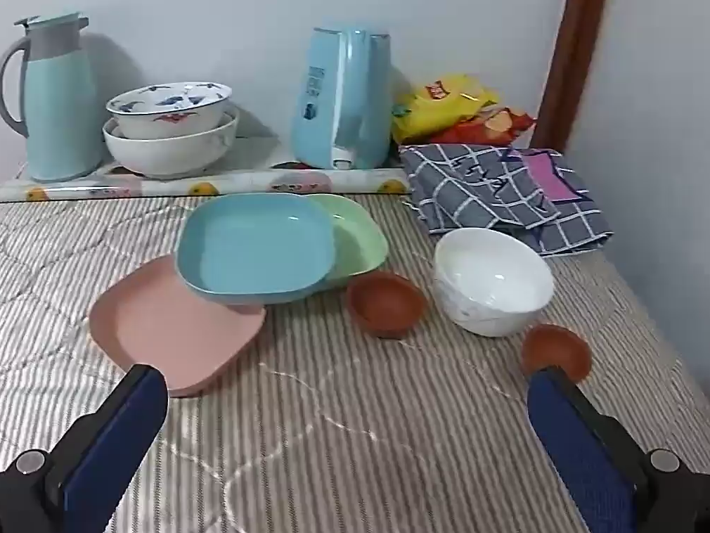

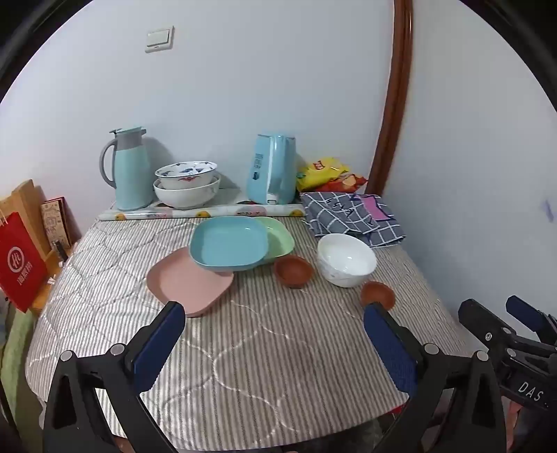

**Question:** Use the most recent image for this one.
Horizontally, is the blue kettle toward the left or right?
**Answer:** left

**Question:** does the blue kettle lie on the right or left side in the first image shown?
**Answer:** left

